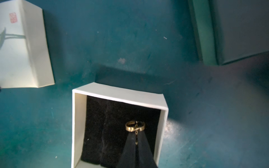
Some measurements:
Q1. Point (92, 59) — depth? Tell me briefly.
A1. Seen from the camera, point (92, 59) lies at a depth of 11.3 cm.

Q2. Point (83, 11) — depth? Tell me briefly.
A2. Seen from the camera, point (83, 11) lies at a depth of 10.8 cm.

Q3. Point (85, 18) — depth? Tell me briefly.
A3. Seen from the camera, point (85, 18) lies at a depth of 10.9 cm.

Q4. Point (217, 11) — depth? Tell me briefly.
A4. Seen from the camera, point (217, 11) lies at a depth of 6.0 cm.

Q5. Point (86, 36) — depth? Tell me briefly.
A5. Seen from the camera, point (86, 36) lies at a depth of 11.1 cm.

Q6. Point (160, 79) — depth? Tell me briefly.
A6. Seen from the camera, point (160, 79) lies at a depth of 10.5 cm.

